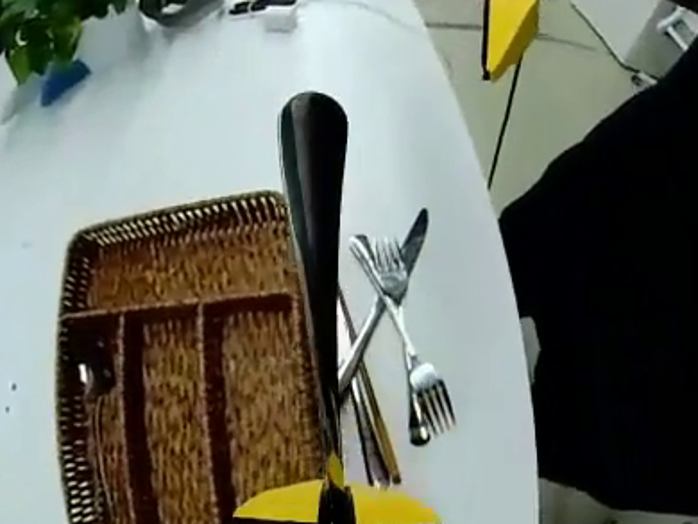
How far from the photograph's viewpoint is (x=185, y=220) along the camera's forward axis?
0.362m

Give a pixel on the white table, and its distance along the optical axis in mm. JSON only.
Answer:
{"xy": [194, 104], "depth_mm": 462}

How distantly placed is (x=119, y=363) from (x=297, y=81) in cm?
41.0

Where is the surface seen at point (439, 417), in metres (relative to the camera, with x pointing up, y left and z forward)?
(-0.139, -0.083, 0.314)

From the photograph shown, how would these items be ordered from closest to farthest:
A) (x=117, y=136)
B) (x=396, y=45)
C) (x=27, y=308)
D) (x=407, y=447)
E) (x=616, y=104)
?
(x=407, y=447) < (x=27, y=308) < (x=117, y=136) < (x=396, y=45) < (x=616, y=104)

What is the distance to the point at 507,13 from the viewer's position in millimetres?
121

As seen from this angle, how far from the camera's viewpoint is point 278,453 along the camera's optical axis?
0.983ft

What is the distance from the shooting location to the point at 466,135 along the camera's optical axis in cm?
42.9

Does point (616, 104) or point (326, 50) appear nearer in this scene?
point (326, 50)

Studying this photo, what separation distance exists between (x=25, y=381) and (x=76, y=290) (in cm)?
15.6

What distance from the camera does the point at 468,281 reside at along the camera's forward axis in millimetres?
361

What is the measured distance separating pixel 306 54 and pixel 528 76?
148.9cm

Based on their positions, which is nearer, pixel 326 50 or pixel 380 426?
pixel 380 426

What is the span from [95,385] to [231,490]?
179 mm

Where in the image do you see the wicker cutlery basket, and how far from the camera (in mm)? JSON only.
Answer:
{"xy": [176, 238], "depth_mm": 378}

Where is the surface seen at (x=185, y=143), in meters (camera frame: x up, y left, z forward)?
(0.155, 0.206, 0.435)

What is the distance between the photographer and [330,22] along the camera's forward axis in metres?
0.525

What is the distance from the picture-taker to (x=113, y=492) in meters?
0.277

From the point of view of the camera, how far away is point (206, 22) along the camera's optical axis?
21.64 inches

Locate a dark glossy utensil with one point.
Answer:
[315, 211]

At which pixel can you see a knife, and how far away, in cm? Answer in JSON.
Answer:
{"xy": [412, 240], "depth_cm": 37.5}
